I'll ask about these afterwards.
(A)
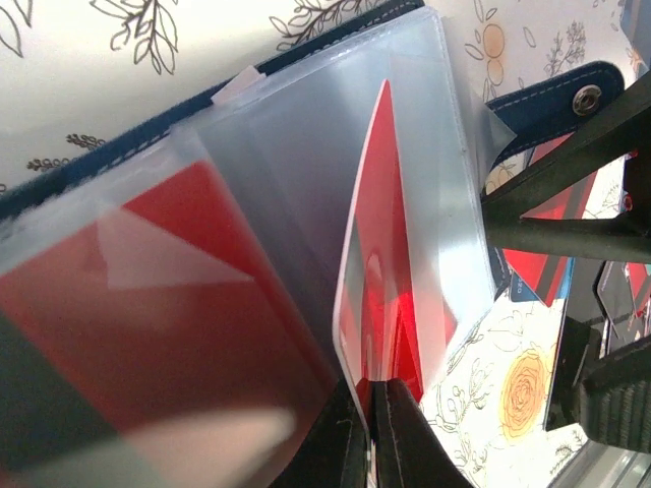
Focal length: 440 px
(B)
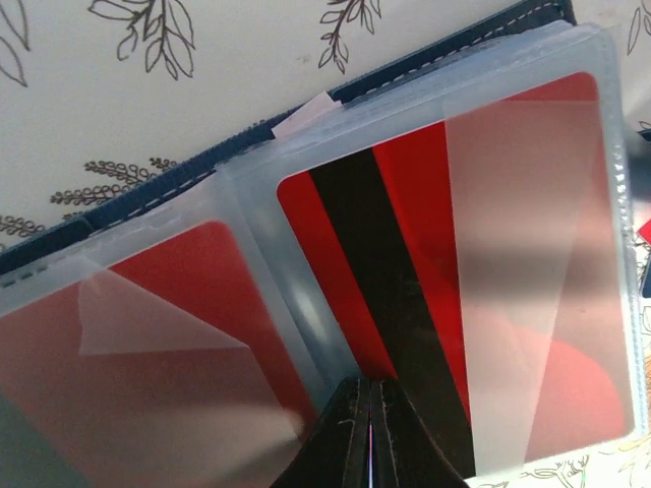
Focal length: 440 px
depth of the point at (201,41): 7 centimeters
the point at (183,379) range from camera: 8 centimeters
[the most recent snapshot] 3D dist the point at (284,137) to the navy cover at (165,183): 2 centimeters
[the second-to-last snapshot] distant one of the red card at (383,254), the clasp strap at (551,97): The clasp strap
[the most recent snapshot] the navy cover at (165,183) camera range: 8 centimeters
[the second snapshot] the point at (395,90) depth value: 8 centimeters
